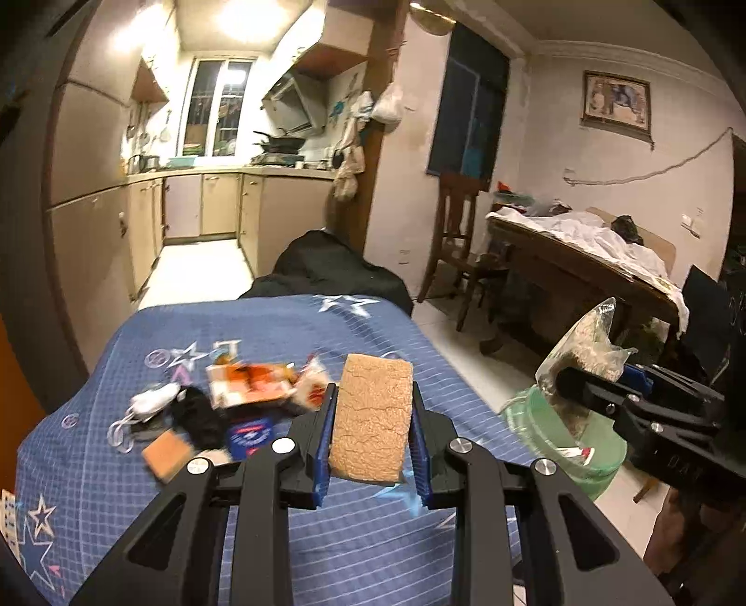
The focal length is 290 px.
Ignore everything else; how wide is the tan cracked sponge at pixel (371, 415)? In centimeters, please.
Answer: Around 2.7 centimeters.
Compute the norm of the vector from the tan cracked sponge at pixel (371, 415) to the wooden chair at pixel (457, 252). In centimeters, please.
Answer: Around 191.2 centimeters.
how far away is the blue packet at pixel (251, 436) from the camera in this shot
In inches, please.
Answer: Around 10.4 inches.
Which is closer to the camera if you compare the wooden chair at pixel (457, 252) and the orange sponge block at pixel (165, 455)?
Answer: The orange sponge block.
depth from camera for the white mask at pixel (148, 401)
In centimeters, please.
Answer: Around 25.0 centimeters.
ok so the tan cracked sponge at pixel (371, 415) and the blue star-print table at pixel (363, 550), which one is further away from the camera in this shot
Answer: The blue star-print table.
